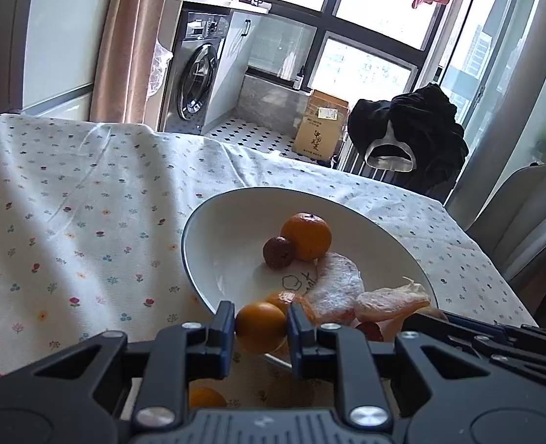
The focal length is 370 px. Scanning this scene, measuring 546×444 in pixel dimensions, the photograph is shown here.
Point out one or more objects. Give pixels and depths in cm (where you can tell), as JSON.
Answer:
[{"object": "white plate", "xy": [217, 235], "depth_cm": 28.6}, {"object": "floral tablecloth", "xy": [22, 216], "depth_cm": 24.2}, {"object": "small orange kumquat", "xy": [260, 326], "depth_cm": 13.9}, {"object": "grey chair", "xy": [544, 220]}]

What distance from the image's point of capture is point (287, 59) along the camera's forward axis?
8.844 ft

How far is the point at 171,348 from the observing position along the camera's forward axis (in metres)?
0.085

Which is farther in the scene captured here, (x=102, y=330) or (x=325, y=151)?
(x=325, y=151)

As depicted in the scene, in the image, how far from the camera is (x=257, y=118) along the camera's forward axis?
2882mm

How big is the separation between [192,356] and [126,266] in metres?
0.187

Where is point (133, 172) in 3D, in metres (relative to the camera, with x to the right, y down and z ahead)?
(-0.150, -0.053, 0.370)

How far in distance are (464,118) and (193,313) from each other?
1.607 metres

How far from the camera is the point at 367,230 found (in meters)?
0.343

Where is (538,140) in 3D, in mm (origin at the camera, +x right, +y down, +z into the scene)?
(1009, -309, 1083)

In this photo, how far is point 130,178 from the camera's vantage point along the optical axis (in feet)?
1.171

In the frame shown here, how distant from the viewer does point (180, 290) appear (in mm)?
250

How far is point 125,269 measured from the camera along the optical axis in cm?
25.6

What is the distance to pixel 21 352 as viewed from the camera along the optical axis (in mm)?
168

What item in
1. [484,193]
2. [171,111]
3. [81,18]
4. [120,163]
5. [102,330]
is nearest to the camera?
[102,330]

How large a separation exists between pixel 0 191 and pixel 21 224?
0.197ft

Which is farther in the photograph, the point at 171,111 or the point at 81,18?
the point at 171,111

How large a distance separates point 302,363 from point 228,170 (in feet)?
1.178
